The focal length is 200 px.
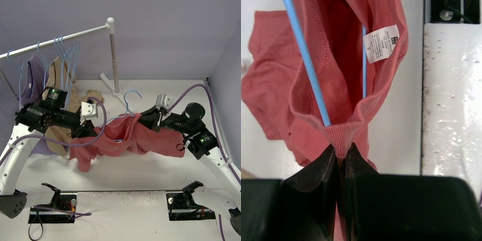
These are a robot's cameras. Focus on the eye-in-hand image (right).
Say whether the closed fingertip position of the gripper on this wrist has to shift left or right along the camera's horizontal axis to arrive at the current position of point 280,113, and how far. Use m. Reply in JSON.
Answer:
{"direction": "left", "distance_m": 0.171}

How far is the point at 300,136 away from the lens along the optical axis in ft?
1.339

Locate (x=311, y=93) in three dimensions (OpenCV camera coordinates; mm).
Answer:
(-38, -20, 145)

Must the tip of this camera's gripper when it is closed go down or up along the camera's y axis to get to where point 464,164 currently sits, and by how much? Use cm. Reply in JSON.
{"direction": "down", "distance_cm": 7.6}

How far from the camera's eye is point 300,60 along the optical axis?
438mm

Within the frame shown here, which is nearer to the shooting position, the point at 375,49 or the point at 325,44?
the point at 325,44

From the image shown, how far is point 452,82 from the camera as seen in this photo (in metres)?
0.455

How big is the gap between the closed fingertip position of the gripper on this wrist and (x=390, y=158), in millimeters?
302

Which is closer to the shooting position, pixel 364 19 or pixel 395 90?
pixel 364 19

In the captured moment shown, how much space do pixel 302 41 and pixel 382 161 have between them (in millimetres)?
355

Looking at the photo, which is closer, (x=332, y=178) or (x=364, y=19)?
(x=332, y=178)

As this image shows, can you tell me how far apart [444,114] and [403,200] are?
44.9 cm

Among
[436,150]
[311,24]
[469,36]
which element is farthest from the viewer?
[469,36]

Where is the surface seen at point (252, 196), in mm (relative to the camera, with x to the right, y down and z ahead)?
(-18, 13, 32)

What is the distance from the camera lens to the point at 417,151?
1.428 feet

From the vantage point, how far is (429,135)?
439mm

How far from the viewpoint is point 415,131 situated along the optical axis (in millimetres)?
441

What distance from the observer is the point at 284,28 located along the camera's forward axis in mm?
476

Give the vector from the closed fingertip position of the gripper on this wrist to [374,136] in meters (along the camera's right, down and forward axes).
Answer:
(0.043, 0.017, 0.292)

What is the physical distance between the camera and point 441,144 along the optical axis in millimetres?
436

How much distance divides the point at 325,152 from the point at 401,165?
0.341 metres

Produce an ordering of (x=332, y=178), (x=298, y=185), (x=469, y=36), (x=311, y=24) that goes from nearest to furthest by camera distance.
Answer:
(x=298, y=185)
(x=332, y=178)
(x=311, y=24)
(x=469, y=36)

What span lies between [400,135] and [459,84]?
6.96 inches

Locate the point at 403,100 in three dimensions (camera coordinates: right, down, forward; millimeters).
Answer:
(94, -46, 452)

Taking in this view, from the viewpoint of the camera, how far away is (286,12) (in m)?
0.480

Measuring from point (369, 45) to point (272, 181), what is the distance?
0.156 m

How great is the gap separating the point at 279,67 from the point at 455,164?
44.7 centimetres
